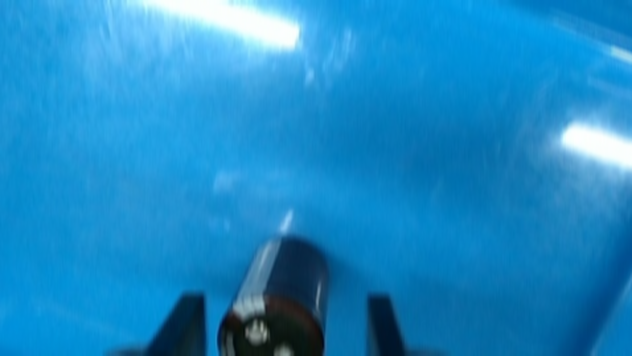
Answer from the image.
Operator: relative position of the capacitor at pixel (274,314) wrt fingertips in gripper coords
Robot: Left: 0cm, then up: 2cm, then back: 3cm.
